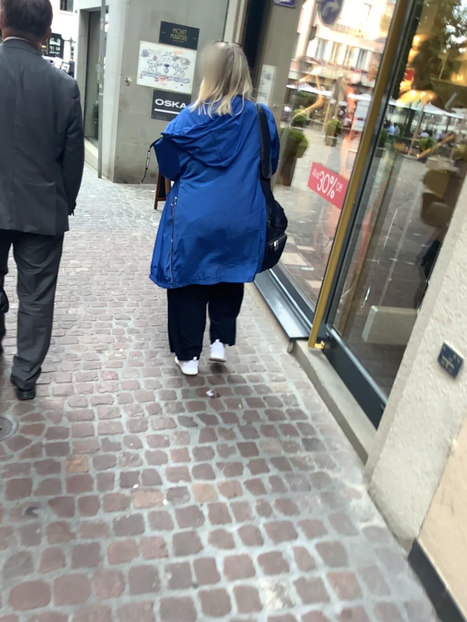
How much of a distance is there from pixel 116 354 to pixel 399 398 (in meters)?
1.59

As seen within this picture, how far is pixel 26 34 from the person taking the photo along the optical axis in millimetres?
1927

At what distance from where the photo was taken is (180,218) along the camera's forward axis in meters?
2.31

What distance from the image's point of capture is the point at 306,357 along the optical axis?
117 inches

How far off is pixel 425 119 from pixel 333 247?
115 cm

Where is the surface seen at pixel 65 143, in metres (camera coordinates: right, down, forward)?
(-0.67, -0.64, 2.06)

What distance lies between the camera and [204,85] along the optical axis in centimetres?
219

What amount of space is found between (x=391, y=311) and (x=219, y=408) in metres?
1.32

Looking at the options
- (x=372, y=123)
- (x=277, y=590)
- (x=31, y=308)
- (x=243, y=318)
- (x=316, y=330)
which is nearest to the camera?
(x=277, y=590)

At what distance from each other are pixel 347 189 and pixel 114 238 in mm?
2782

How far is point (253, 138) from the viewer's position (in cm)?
224

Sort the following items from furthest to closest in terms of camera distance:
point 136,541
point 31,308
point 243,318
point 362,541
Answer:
point 243,318
point 31,308
point 362,541
point 136,541

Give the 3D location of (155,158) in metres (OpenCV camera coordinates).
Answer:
(-0.35, -0.67, 2.35)

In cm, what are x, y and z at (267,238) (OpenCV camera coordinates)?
(17, -31, 244)

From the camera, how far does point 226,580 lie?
1.58 m

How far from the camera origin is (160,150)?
2.34 m

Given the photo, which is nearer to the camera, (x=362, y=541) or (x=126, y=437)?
(x=362, y=541)

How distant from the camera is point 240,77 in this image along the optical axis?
7.05 feet

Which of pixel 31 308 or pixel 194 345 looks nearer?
pixel 31 308

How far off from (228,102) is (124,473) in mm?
1575

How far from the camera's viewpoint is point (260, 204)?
2361mm

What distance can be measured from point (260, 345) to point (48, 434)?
4.71 feet

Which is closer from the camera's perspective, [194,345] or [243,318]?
[194,345]
